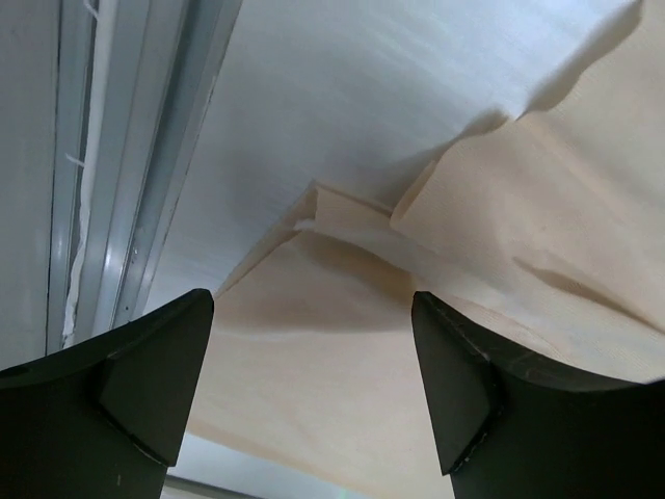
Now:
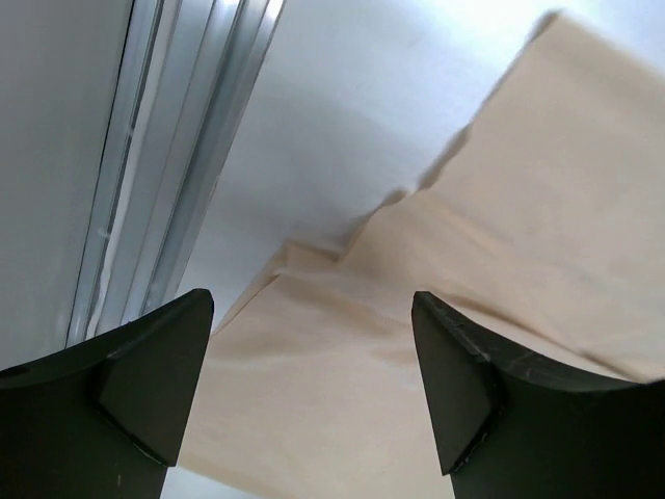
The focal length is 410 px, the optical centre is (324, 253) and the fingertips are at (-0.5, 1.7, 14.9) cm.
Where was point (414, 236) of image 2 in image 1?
[507, 186]
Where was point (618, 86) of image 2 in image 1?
out of view
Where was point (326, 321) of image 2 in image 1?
[363, 291]
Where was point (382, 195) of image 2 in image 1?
[468, 119]
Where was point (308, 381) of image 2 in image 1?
[330, 354]
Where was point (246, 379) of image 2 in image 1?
[255, 350]
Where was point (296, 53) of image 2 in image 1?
out of view
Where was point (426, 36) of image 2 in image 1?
out of view
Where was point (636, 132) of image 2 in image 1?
out of view
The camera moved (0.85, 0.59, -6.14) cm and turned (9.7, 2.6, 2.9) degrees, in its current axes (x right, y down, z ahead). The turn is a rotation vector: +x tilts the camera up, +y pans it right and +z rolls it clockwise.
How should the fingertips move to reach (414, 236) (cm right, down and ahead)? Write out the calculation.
Match in image 1: (507, 186)
Lens distortion: small
Corrected for the turn = (507, 186) rotated by (-9.7, -2.6, -2.9) degrees = (481, 248)
Parallax in x = 481 − 414 = 67 px
Pixels from centre = 481 − 324 = 157 px
Depth = (focal length × move right − pixels from centre × move ahead) ÷ parallax = (410 × 0.85 − 157 × (-6.14)) ÷ 67 = (348.5 − (-963.98)) ÷ 67 = 1312.48 ÷ 67 = 19.6 cm
Right of the camera = (x − centre x) × depth ÷ focal length = (414 − 324) × 19.6 ÷ 410 = 4.3 cm
Down from the camera = (y − centre y) × depth ÷ focal length = (236 − 253) × 19.6 ÷ 410 = -0.8 cm
From the fingertips = (right, down, depth) − fingertips = (4.3, -0.8, 19.6) − (-0.5, 1.7, 14.9) = (4.8, -2.5, 4.7) cm
Is that point where the fingertips would close? no
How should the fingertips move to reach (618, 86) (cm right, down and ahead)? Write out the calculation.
Match in image 1: out of view, so can't triangulate
Estimated depth ≈ 15.5 cm
Right of the camera ≈ 11.3 cm
Down from the camera ≈ -6.4 cm
From the fingertips = (right, down, depth) − fingertips = (11.3, -6.4, 15.5) − (-0.5, 1.7, 14.9) = (11.8, -8.1, 0.6) cm
Is that point where the fingertips would close? no
